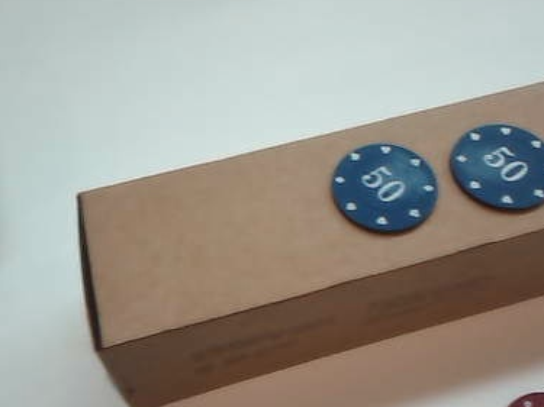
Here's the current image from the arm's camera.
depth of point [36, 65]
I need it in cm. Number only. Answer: 36.8
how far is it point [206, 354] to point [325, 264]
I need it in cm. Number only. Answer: 5.5
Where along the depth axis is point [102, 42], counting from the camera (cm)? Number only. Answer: 37.8
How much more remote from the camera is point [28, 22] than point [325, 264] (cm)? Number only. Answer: 15.9
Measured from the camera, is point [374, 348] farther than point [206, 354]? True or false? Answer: True.
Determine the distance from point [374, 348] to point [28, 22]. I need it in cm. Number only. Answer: 27.3
